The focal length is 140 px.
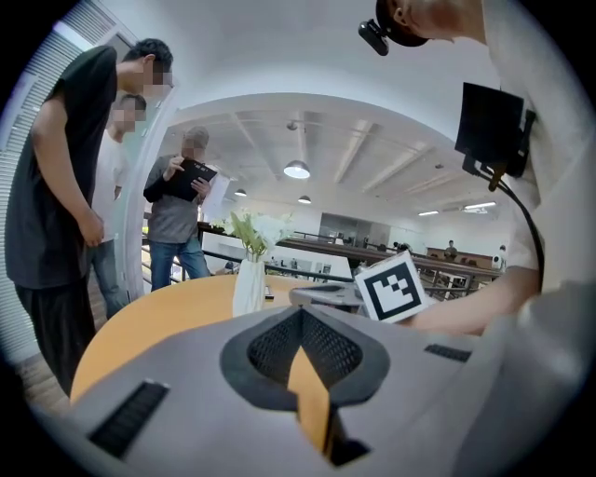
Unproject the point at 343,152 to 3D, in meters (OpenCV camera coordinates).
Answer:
(0.922, -1.768, 2.516)

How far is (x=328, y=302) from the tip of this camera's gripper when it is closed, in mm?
68

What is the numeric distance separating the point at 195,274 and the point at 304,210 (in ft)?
12.429

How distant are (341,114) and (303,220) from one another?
11.746 ft

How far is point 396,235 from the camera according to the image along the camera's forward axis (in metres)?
4.091

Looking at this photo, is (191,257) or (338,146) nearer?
(191,257)

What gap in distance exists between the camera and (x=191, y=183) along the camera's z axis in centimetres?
56.1

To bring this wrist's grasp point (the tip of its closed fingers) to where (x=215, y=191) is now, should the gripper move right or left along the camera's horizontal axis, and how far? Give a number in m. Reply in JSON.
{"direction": "left", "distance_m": 0.419}

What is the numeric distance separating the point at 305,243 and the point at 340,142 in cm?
246.9

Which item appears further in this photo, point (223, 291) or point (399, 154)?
point (399, 154)

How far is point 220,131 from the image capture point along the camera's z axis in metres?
1.935

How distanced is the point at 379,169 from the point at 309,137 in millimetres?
1759

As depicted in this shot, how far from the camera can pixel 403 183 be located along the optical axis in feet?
9.450

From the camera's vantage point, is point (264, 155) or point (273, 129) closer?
point (273, 129)

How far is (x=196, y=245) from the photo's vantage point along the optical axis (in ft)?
2.165

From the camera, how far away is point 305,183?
13.337 feet

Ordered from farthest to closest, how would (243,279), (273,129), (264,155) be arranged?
1. (264,155)
2. (273,129)
3. (243,279)

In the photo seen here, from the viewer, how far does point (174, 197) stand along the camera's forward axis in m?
0.543

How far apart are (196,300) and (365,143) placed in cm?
299.0

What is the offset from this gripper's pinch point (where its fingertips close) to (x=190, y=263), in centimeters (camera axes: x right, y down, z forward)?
(-57.0, 7.2, 52.1)

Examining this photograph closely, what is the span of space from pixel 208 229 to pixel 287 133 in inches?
87.47

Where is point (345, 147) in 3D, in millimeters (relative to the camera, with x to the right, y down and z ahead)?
(914, -1774, 2363)

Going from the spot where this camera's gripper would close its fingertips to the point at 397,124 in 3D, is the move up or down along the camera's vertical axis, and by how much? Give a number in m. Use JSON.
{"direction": "up", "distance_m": 0.746}

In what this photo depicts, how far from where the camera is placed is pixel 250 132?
6.744 feet

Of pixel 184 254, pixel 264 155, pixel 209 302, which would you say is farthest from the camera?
pixel 264 155

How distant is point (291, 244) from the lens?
0.735 m

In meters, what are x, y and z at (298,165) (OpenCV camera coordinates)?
(0.010, -0.903, 1.596)
